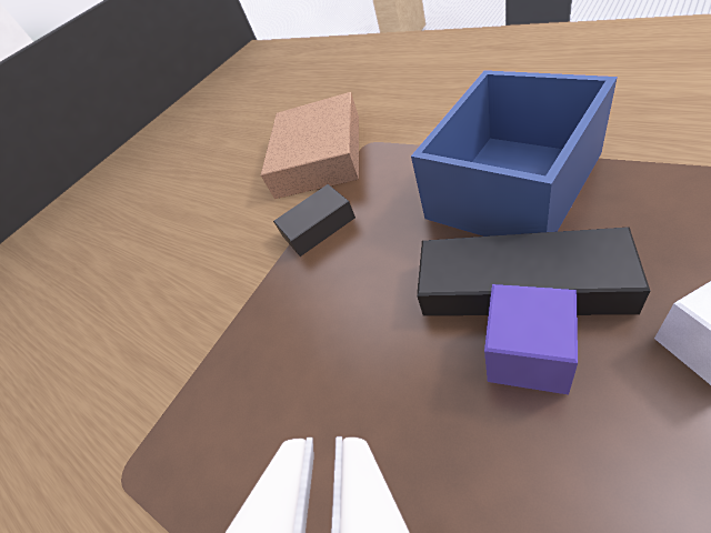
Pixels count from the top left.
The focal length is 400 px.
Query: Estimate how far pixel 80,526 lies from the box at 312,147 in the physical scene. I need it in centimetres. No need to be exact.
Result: 33
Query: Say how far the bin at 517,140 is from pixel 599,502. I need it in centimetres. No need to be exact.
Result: 27
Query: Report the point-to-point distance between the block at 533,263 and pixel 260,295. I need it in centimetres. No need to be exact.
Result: 20
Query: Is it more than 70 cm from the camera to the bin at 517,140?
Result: No.
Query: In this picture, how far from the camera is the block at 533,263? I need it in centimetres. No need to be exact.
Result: 24
